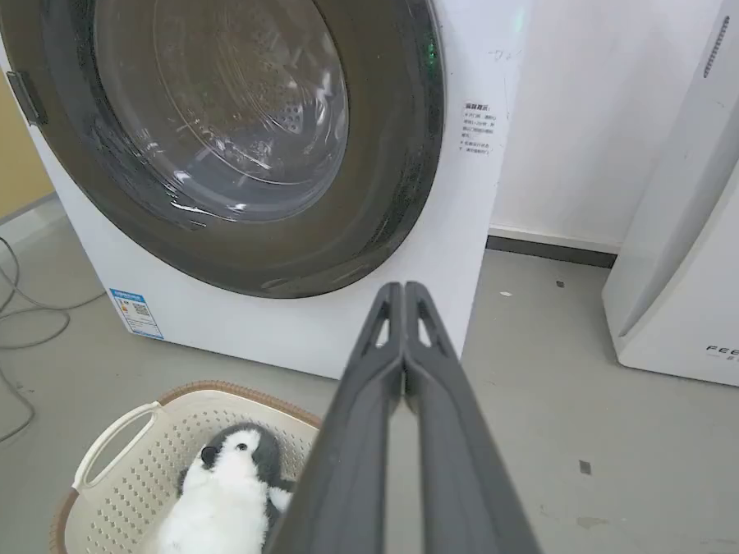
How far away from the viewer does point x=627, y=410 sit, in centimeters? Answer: 65.9
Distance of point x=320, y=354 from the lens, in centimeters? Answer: 65.3
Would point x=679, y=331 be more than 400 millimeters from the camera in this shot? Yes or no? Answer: yes
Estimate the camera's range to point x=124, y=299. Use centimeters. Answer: 71.0
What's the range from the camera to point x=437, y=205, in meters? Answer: 0.434
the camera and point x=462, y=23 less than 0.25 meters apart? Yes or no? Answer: no
